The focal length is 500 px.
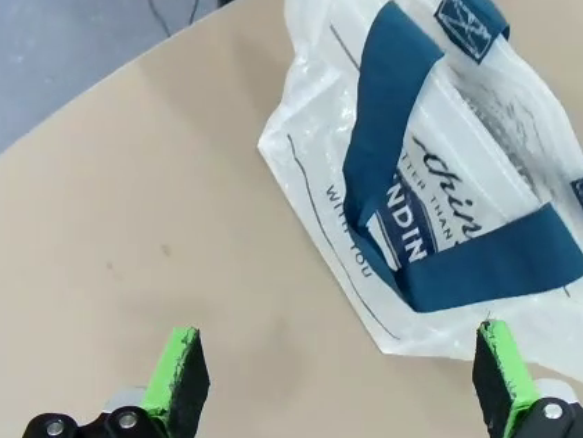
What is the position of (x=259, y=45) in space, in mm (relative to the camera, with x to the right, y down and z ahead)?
(-36, -181, 505)

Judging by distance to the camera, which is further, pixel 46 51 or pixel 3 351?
pixel 46 51

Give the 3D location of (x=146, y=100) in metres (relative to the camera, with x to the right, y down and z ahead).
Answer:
(-0.152, -0.120, 0.496)

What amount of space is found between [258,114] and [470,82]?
0.291 metres

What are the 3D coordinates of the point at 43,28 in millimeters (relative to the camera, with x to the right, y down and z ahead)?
(-819, -597, 1413)

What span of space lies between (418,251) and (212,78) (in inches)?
11.62

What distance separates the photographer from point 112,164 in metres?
0.488

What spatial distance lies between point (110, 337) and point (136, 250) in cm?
9.1

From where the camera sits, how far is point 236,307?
0.471 m

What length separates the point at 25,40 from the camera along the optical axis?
1.405 metres

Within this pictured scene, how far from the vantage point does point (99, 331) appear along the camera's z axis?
466 millimetres

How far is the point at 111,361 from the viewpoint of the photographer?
463 mm

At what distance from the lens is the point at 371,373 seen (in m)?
0.465

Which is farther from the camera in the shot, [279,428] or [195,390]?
[279,428]

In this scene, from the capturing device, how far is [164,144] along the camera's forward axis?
1.610 ft

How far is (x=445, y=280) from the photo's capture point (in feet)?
0.984

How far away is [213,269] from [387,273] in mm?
185

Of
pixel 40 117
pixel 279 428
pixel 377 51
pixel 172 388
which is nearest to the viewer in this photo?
pixel 172 388

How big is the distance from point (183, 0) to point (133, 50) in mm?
223

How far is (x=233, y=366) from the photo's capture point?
463 millimetres

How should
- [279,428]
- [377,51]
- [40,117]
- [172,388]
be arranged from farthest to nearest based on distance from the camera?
[40,117]
[279,428]
[377,51]
[172,388]

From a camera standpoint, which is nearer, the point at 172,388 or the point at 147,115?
the point at 172,388

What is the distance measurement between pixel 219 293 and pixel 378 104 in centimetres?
27.4
